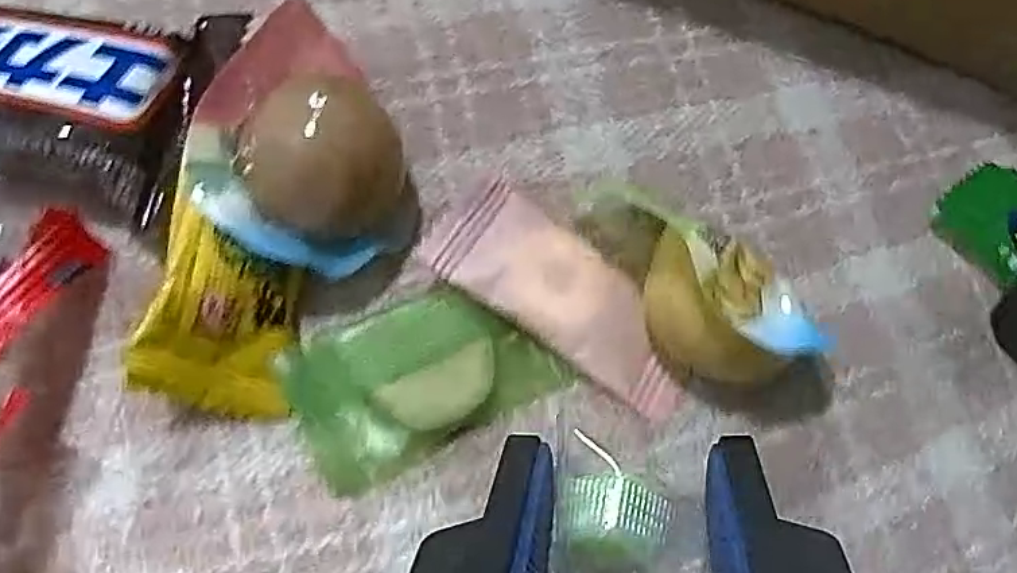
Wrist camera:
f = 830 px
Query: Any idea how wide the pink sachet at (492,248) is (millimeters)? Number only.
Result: 18
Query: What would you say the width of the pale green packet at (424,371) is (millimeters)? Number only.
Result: 23
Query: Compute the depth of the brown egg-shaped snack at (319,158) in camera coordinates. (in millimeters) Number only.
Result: 119
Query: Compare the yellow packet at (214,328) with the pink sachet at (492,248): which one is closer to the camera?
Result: yellow packet
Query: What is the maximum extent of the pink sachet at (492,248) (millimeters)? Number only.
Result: 48
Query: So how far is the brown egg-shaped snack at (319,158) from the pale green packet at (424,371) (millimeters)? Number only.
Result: 37
